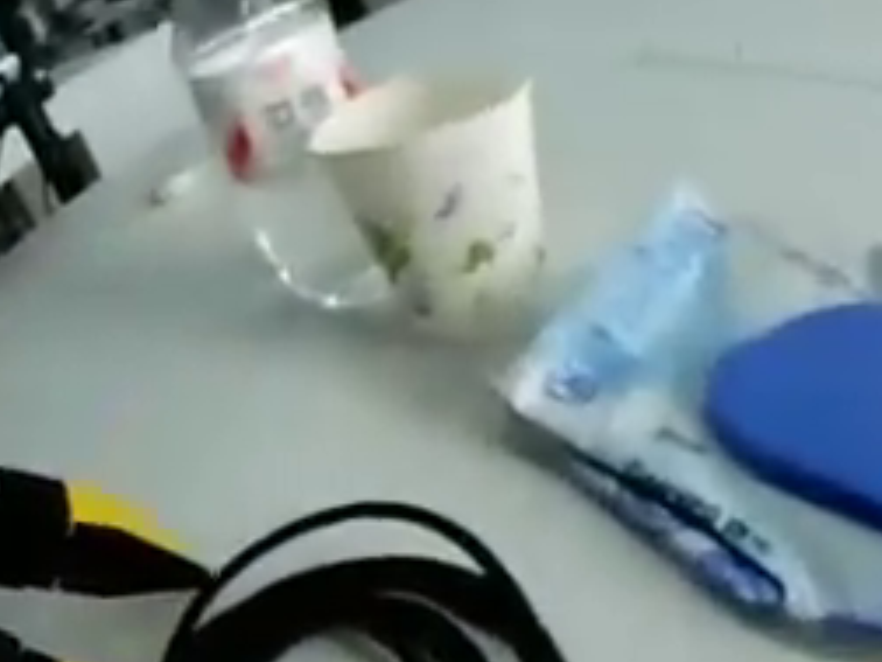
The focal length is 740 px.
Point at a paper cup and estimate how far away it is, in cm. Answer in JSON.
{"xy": [432, 155], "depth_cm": 20.2}
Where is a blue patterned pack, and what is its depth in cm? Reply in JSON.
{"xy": [628, 394], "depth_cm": 20.3}
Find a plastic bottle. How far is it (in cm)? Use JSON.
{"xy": [253, 33], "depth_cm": 22.2}
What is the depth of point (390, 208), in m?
0.217
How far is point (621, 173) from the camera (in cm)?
32.1
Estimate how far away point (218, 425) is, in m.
0.266
